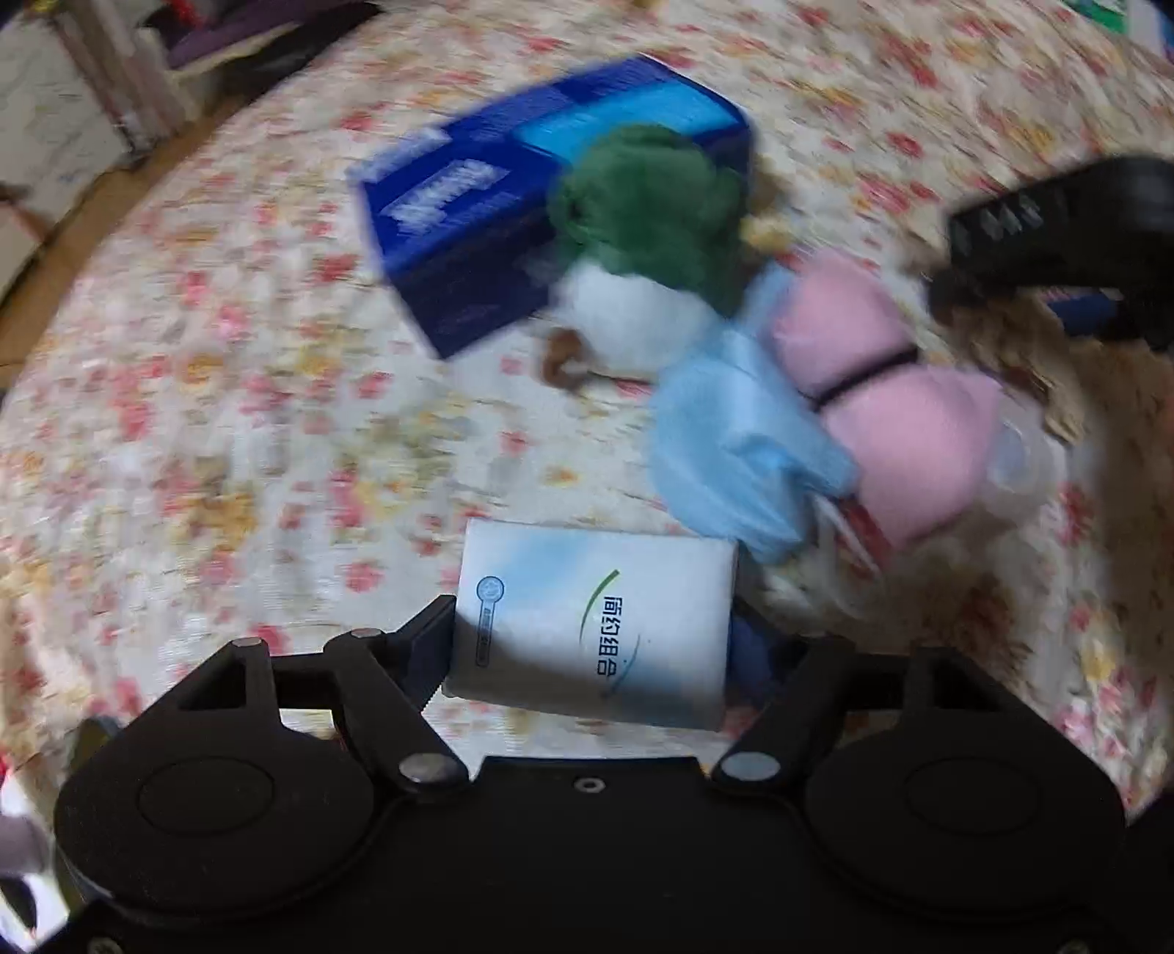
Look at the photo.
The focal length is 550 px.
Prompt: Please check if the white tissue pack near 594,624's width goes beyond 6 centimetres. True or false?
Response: false

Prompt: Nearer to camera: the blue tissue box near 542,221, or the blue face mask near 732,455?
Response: blue face mask

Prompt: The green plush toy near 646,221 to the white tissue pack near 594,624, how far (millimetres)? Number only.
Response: 109

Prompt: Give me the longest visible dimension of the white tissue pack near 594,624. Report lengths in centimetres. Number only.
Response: 7

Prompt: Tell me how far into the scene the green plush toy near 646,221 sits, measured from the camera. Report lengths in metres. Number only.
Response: 0.14

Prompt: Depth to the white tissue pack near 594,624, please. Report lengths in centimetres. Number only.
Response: 12

